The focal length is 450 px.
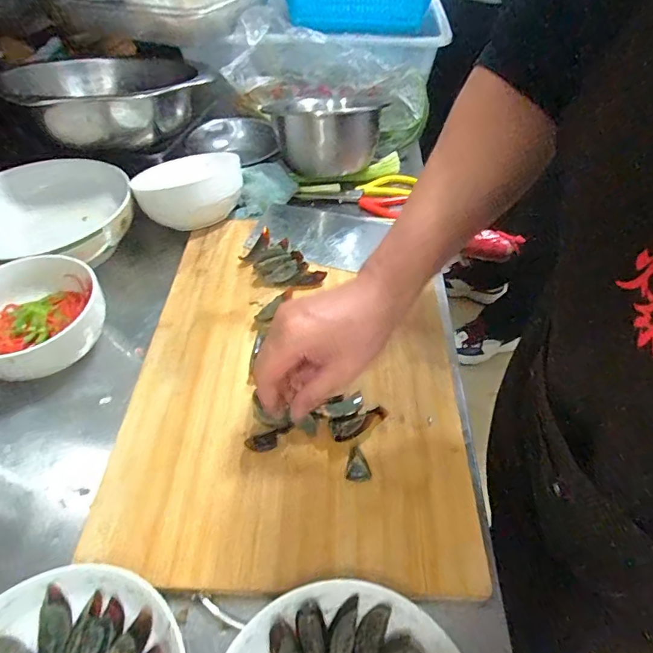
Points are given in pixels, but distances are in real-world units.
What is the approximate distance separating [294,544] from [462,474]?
0.512 feet

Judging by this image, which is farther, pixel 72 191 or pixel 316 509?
pixel 72 191

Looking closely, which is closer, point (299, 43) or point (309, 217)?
point (309, 217)

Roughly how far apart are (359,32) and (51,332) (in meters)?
0.663

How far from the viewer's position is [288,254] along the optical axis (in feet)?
1.809

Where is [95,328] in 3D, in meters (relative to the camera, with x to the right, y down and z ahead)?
(-0.244, 0.002, 0.476)

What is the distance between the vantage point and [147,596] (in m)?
0.318

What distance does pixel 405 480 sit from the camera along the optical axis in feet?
1.265

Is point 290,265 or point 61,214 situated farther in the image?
point 61,214

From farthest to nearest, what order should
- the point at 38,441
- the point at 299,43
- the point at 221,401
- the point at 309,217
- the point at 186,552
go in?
the point at 299,43
the point at 309,217
the point at 38,441
the point at 221,401
the point at 186,552

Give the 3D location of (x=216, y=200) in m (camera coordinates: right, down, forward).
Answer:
(-0.143, -0.165, 0.587)

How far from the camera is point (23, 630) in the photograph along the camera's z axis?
1.030ft

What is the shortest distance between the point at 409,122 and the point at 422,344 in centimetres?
44.5

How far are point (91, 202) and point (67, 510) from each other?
43.4 centimetres

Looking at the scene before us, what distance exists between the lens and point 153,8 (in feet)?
2.327

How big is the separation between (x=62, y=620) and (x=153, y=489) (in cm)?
10.2

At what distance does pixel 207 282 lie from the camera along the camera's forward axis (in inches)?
21.62

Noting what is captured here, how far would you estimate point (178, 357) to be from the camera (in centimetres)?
47.2

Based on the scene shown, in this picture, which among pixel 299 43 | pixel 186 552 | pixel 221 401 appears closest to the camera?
pixel 186 552

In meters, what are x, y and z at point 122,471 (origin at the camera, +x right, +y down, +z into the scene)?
(-0.178, 0.126, 0.393)

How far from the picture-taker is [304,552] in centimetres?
34.4

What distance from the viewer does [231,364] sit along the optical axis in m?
0.468

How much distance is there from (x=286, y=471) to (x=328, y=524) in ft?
0.180
